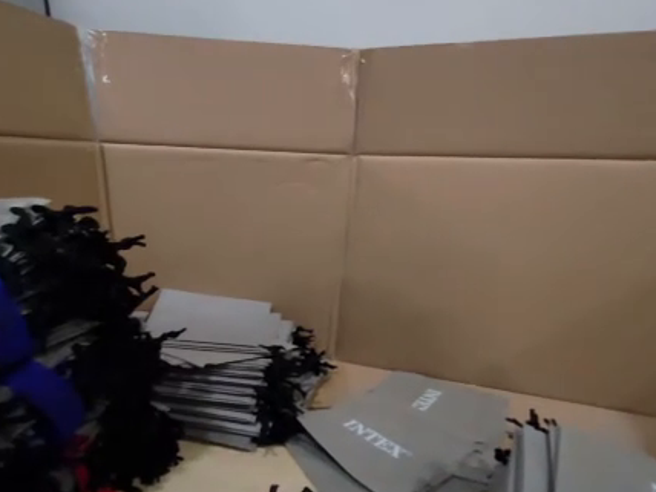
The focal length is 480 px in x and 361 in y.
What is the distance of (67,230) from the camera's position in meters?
0.35

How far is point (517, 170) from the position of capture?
0.66 metres

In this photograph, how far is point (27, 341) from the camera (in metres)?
0.31

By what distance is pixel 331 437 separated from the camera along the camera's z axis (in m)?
0.55

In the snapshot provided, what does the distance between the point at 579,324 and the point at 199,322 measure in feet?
1.76

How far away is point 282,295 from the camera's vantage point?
0.76m

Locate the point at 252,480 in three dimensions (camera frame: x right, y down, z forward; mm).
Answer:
(-80, 327, 469)

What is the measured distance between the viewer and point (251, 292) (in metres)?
0.76

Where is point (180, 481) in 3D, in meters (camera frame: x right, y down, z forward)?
(-0.153, 0.325, 0.461)

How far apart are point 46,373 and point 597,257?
64.5 cm

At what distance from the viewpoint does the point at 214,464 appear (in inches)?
19.44

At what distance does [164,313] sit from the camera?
27.44 inches

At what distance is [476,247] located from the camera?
695mm

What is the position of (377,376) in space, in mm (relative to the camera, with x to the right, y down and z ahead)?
(77, 278, 742)

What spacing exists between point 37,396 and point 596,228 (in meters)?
0.66

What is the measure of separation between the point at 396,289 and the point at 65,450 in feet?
1.69
